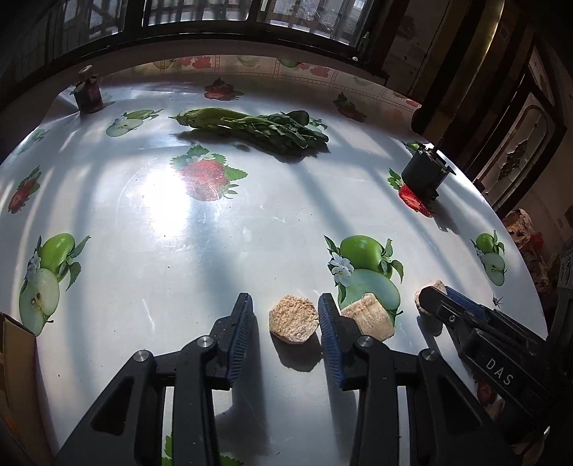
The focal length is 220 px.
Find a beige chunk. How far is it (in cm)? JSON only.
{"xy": [293, 319], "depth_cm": 11.4}
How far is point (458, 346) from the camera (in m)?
0.14
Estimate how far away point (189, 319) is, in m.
0.12
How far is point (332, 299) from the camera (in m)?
0.11
